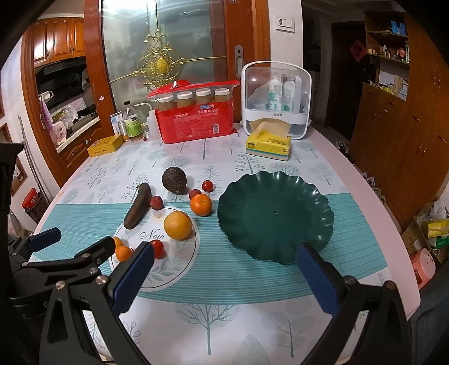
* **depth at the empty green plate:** 33.8 cm
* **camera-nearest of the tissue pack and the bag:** the tissue pack
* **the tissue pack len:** 13.5 cm
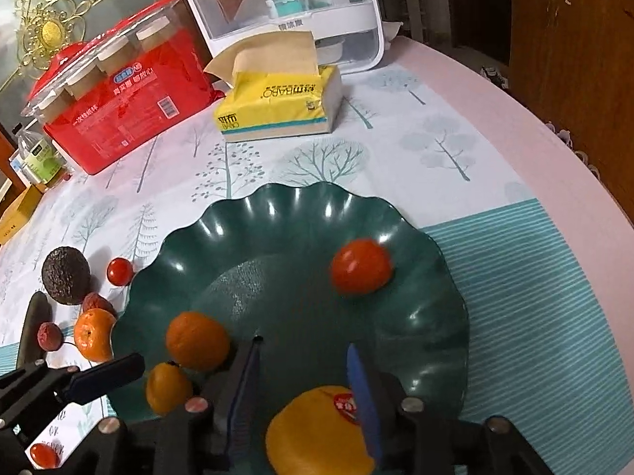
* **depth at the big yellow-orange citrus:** 10.7 cm
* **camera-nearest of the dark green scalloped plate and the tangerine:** the tangerine
